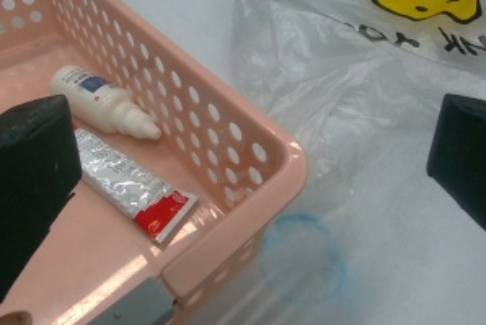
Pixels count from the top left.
Question: Measure the width of the small white bottle at <103, 106> from the image.
Answer: 2.9 centimeters

